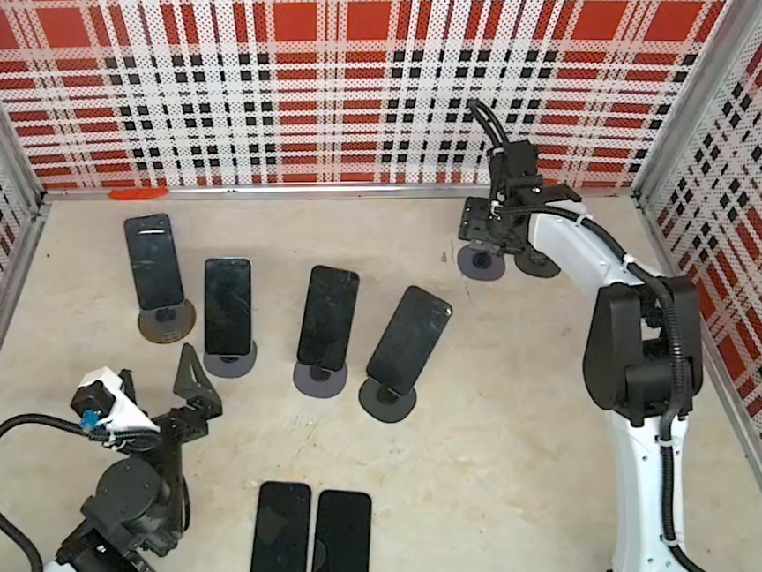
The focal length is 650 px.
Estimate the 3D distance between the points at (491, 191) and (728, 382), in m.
0.544
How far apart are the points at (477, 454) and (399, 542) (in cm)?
16.6
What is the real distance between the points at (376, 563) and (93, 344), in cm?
54.0
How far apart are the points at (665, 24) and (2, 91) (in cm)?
108.2
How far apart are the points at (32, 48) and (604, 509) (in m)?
1.086
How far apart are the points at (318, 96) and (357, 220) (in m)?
0.241
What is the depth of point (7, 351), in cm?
102.7
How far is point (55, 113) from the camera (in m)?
1.139
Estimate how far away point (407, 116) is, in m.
1.169
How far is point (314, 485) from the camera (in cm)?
88.0
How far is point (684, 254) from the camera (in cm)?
116.4
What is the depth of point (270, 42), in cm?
103.8
